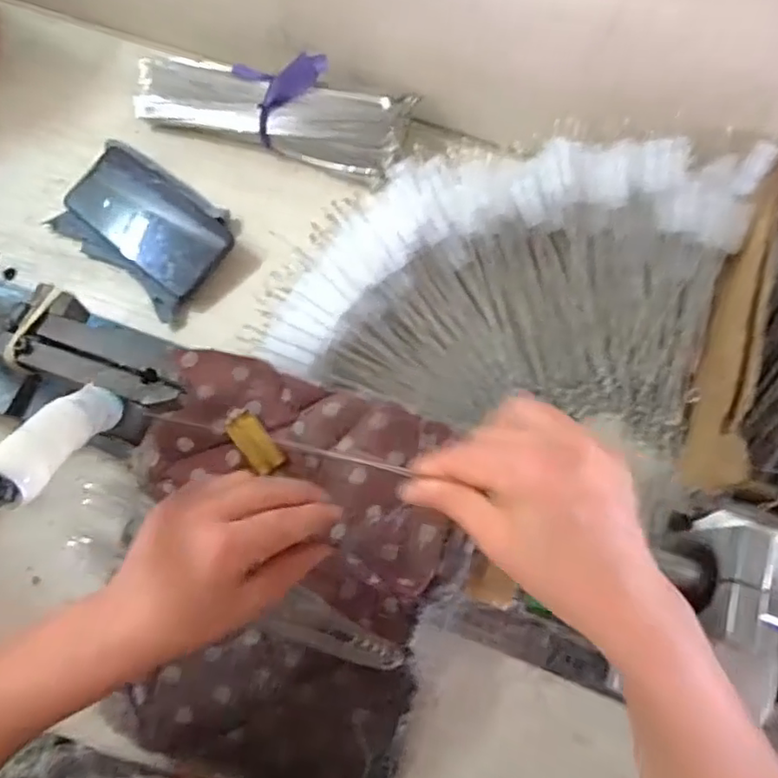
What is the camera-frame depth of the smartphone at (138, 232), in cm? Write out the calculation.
Edges: (84, 175), (216, 269)
Real size parallel to the image plane ≈ 15.0 cm
Apparent size = √((216 − 84)² + (269 − 175)²) = 162 px
Focal length ≈ 590 px
Depth = focal length × real size ÷ apparent size = 590 × 15.0 ÷ 162 = 54.6 cm
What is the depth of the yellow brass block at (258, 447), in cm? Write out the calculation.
Edges: (232, 416), (275, 473)
Real size parallel to the image plane ≈ 5.3 cm
Apparent size = √((275 − 232)² + (473 − 416)²) = 71 px
Depth = focal length × real size ÷ apparent size = 590 × 5.3 ÷ 71 = 44.0 cm
